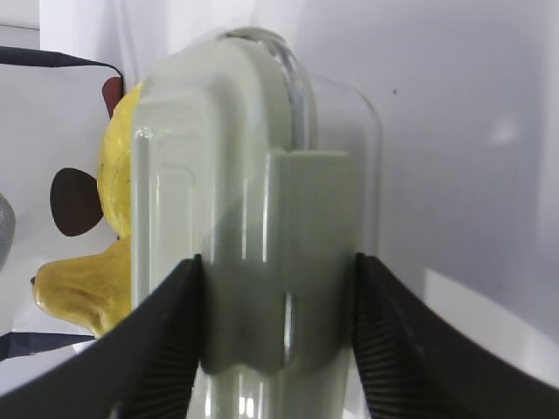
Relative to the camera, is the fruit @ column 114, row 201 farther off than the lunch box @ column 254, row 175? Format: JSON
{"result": true}
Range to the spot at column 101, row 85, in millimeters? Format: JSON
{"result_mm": 373}
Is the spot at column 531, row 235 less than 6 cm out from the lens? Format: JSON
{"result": false}
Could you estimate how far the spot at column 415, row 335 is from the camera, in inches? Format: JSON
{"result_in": 3.1}
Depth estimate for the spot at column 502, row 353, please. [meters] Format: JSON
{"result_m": 0.119}
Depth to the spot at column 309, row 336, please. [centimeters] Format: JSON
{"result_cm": 10.1}
